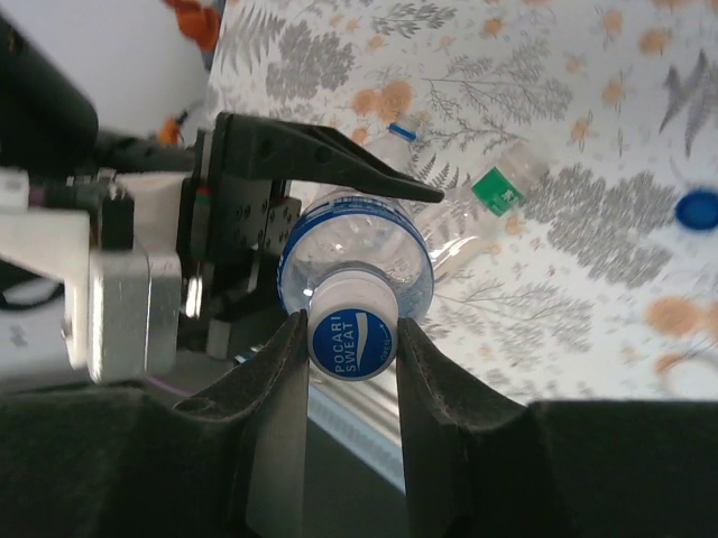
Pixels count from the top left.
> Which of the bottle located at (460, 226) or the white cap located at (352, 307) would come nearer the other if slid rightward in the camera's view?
the white cap
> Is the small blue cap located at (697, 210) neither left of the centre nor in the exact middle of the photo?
yes
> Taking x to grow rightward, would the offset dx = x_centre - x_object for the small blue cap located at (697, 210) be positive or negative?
negative
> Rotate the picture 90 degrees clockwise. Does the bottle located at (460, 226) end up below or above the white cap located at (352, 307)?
below
